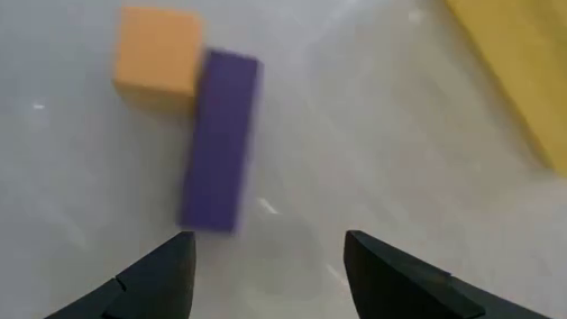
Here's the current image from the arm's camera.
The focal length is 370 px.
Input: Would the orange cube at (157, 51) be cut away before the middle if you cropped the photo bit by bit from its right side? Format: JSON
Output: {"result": "no"}
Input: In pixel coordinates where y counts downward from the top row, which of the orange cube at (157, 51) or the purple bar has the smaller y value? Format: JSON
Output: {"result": "the orange cube"}
